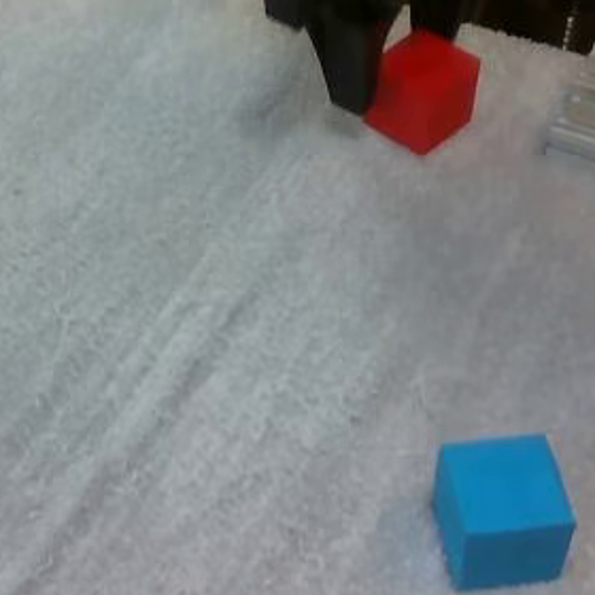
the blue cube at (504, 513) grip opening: 4.7 cm.
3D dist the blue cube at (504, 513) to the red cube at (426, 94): 20.1 cm.
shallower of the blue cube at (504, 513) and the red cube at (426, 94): The blue cube.
